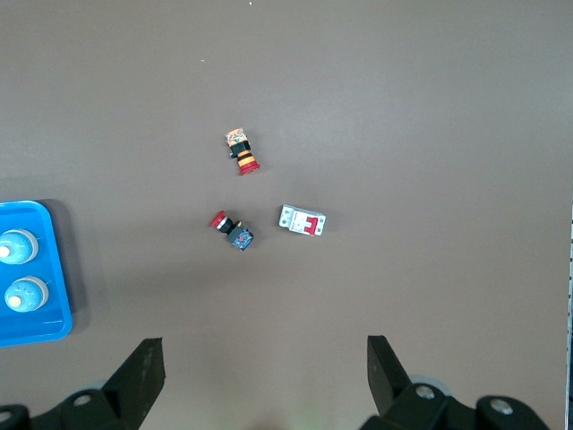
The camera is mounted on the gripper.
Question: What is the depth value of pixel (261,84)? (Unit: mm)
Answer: 619 millimetres

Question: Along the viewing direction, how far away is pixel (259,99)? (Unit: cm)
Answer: 62.3 centimetres

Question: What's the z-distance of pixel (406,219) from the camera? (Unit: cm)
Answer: 67.1 centimetres

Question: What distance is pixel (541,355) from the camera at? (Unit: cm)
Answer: 73.3 centimetres

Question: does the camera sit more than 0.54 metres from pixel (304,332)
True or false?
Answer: true

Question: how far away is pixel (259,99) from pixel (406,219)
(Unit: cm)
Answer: 35.8 centimetres

